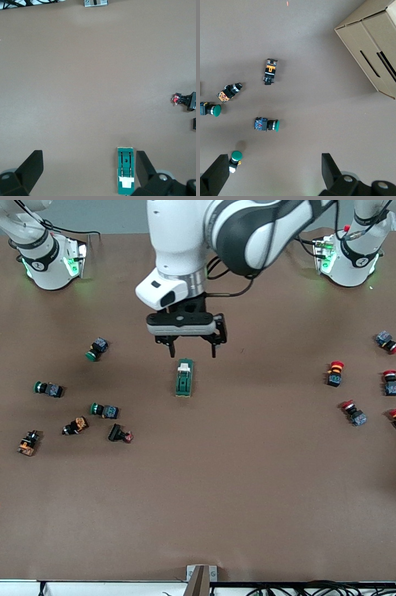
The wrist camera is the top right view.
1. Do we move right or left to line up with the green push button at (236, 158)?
For the green push button at (236, 158), it's left.
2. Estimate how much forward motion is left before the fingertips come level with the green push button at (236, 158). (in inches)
Approx. 14.4 inches.
